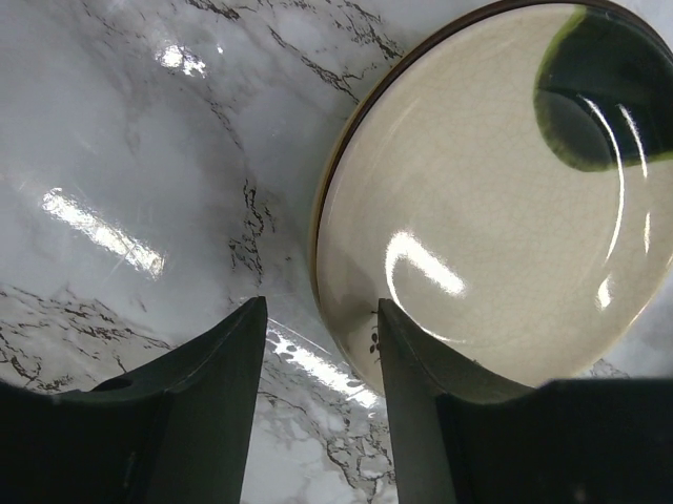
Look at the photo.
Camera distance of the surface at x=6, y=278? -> 5.6 in.
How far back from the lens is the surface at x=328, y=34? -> 5.5 in.
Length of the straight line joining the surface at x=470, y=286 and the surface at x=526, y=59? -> 3.3 in.
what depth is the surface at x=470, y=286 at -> 6.6 in.
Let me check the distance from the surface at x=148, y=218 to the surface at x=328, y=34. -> 3.6 in.
